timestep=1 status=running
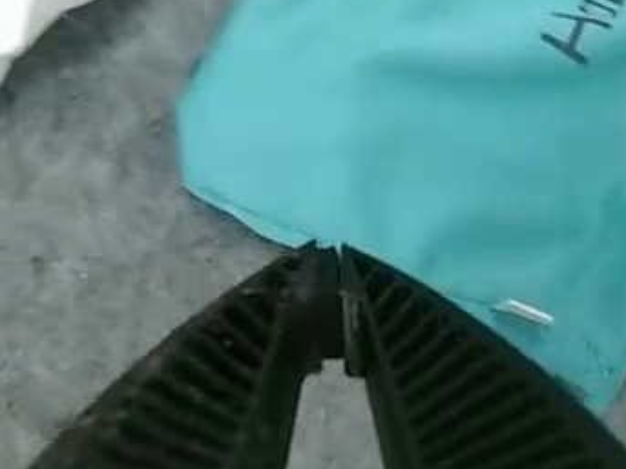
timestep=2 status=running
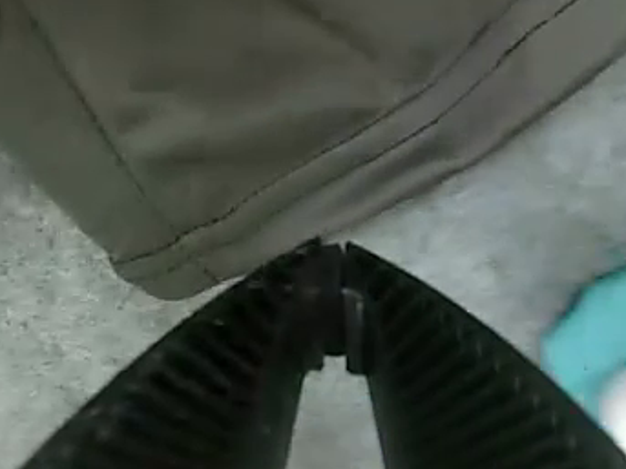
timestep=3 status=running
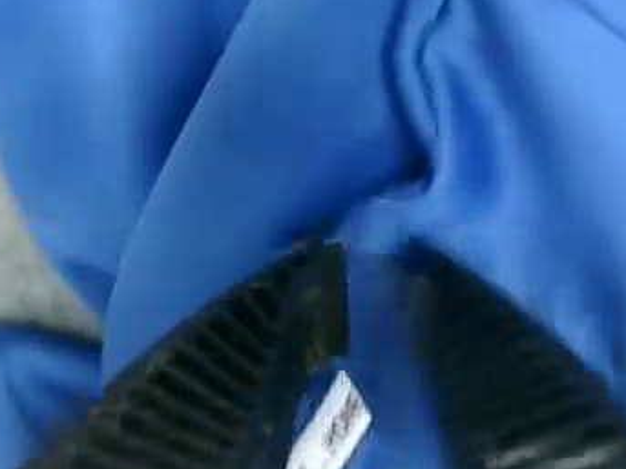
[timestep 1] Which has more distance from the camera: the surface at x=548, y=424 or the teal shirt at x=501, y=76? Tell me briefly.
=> The more distant is the teal shirt at x=501, y=76.
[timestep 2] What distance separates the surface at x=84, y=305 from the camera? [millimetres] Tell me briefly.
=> Looks like 232mm.
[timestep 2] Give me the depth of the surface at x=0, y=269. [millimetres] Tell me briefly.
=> About 227mm.
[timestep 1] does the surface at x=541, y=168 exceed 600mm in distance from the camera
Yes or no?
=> No.
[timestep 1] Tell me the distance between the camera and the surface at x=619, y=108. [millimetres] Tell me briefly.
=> About 245mm.
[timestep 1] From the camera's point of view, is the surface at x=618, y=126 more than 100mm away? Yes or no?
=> Yes.
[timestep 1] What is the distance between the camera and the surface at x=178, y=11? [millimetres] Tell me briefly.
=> About 237mm from the camera.
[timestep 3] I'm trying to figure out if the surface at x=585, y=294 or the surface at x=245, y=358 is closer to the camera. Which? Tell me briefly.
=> Pretty sure it's the surface at x=245, y=358.
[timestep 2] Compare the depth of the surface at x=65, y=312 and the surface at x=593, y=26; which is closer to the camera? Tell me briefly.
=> Should be the surface at x=593, y=26.
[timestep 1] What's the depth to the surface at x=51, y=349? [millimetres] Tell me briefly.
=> It's 236mm away.
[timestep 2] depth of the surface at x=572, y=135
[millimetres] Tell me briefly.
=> Somewhere near 202mm.
